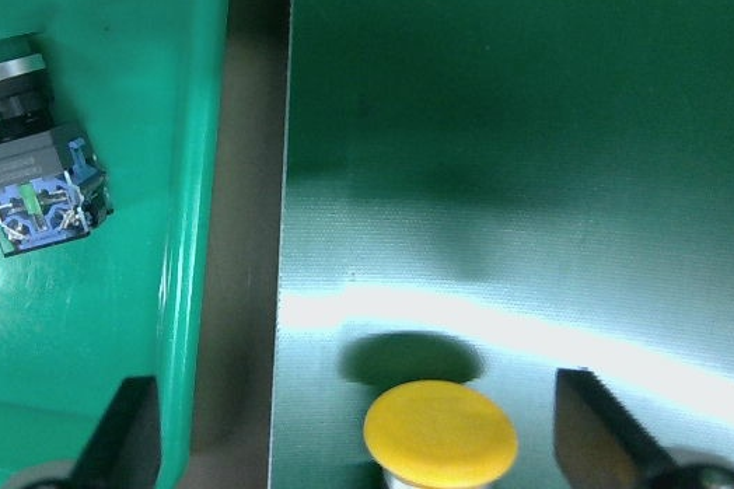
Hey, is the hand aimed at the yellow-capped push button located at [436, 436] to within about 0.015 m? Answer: no
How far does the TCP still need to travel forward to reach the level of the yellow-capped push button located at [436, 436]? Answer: 0.7 cm
